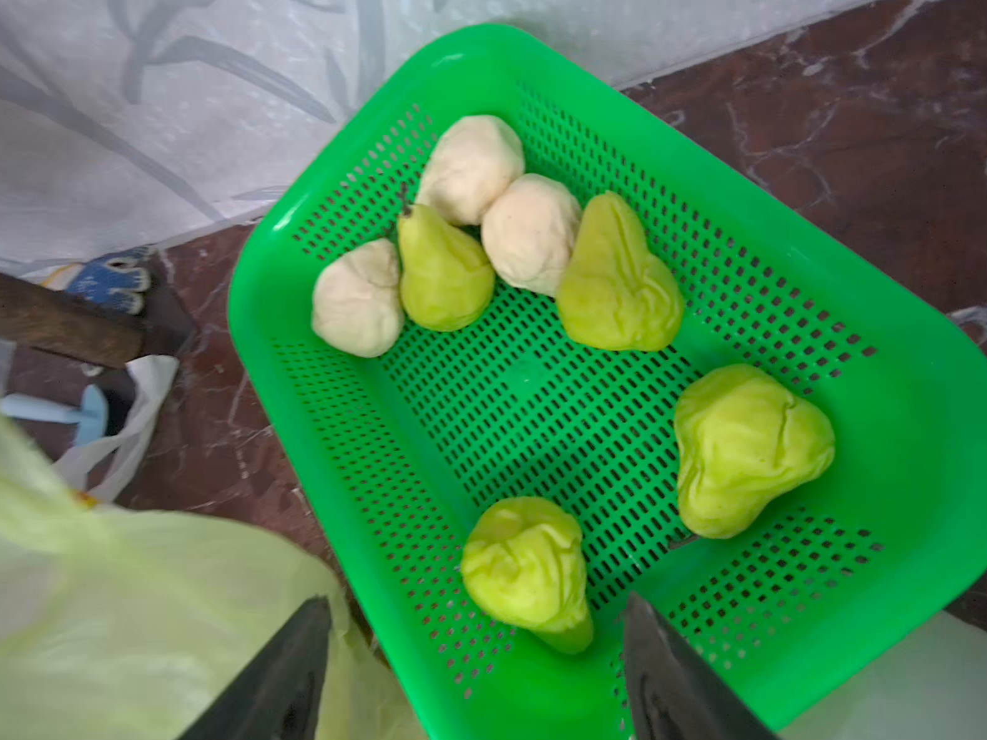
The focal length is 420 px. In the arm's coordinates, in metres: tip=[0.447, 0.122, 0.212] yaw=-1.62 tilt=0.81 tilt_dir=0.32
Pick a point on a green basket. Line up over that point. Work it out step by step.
Green basket: at (925, 389)
Going straight down, the gripper lands at: (570, 554)
Offset right in the image ≈ 0.144 m
Offset up in the image ≈ 0.064 m
Image right, in the arm's axes = (cos(yaw), sin(yaw)) = (cos(-1.62), sin(-1.62)) = (-0.049, -0.999)
Image up, in the arm's axes = (-sin(yaw), cos(yaw)) = (0.999, -0.049)
Move = offset right * image right + offset up * image up = 0.144 * (-0.049, -0.999) + 0.064 * (0.999, -0.049) = (0.057, -0.147) m
Goal = tip + move = (0.447, 0.122) + (0.057, -0.147) = (0.504, -0.025) m
Length of the move = sqrt(0.057^2 + (-0.147)^2) = 0.158 m
Lined up before moving (within 0.02 m)? 0.158 >= 0.02, so no
